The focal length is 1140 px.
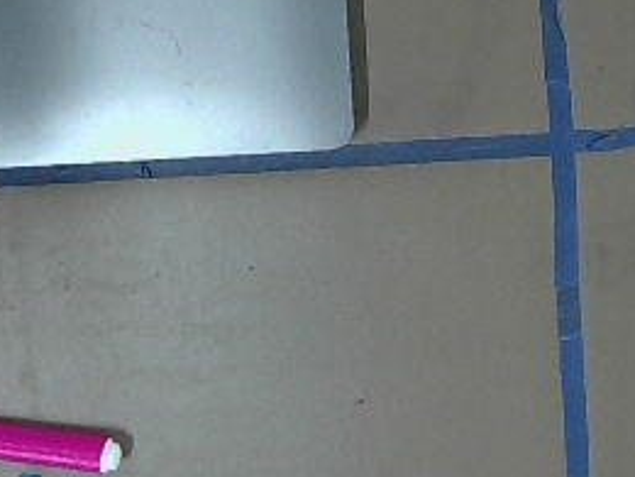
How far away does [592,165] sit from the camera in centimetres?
47.8

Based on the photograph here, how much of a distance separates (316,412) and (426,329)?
0.06 m

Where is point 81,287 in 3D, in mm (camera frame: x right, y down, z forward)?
(-104, 21, 518)

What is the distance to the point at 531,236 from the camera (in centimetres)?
48.8

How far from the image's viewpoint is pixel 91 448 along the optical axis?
20.70 inches

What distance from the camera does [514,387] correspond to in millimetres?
503

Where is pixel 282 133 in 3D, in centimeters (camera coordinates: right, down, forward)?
(-1.5, -4.5, 48.4)

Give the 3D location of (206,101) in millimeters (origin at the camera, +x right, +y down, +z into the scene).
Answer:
(-48, -58, 486)

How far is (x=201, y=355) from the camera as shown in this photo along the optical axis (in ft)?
1.70

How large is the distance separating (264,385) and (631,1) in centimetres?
23.1

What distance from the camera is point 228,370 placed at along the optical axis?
0.52m

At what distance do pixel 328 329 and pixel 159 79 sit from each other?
0.13 metres

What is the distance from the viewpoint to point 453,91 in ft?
1.57

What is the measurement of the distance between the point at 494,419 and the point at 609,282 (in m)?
0.08

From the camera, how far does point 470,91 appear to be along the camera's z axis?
47.8 centimetres

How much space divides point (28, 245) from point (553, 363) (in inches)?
9.34

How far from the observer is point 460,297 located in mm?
497

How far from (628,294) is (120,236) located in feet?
0.73
